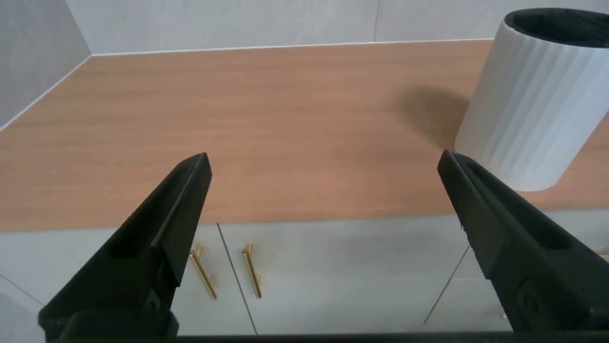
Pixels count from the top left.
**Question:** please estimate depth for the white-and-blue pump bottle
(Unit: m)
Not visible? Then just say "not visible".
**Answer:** not visible

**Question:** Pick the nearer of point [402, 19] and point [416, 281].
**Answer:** point [416, 281]

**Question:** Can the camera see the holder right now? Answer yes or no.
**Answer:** yes

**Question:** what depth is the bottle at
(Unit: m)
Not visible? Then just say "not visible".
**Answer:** not visible

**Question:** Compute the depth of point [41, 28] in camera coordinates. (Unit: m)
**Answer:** 0.687 meters

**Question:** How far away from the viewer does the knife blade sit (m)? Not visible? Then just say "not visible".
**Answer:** not visible

